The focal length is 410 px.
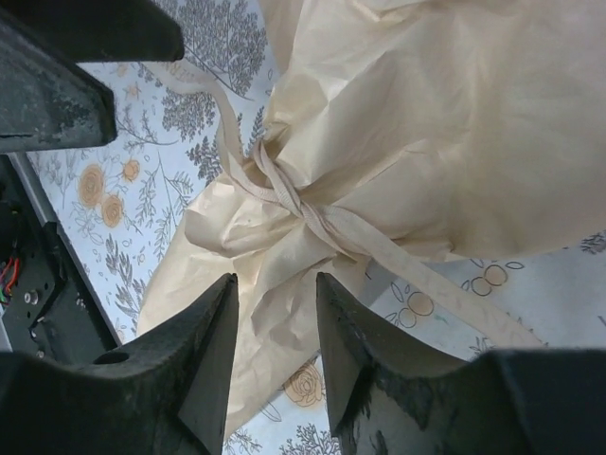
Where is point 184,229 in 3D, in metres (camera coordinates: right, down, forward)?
(-0.056, 0.001, 0.191)

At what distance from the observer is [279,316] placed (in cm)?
17.8

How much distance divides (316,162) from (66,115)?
0.08 m

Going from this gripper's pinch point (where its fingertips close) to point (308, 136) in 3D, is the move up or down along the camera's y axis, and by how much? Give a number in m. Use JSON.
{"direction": "up", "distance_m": 0.052}

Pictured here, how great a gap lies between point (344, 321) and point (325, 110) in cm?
7.4

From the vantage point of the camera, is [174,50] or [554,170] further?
[174,50]

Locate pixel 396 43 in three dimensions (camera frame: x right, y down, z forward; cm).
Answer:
(2.9, -5.7, 12.9)

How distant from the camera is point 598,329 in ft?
0.56

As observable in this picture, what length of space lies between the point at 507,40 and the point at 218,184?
124mm

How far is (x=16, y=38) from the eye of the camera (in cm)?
8.1

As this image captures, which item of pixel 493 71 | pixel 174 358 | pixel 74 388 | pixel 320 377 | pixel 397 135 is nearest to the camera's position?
pixel 74 388

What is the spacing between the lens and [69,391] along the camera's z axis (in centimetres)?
3.6

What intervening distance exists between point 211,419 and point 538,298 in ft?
0.50

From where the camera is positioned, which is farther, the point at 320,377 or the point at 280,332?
the point at 320,377

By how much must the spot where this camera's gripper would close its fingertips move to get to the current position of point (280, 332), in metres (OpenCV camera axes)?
(0.000, 0.026, 0.032)

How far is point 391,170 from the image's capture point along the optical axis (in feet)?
0.52

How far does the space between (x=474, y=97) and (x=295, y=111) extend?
6.1 centimetres

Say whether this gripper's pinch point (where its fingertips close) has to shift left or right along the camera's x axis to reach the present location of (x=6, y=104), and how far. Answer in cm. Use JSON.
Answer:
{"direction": "left", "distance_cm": 5.6}

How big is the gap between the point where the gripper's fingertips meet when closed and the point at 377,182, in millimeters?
54

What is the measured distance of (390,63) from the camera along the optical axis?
131 millimetres

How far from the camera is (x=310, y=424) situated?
0.750 ft

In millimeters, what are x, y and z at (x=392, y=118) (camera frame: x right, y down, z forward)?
(31, -38, 146)

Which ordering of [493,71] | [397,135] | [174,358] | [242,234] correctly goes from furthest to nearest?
[242,234] → [397,135] → [493,71] → [174,358]

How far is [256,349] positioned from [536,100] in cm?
14.0

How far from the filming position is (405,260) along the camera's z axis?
15.8cm

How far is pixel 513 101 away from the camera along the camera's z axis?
0.12 m

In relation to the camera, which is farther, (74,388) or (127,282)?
(127,282)
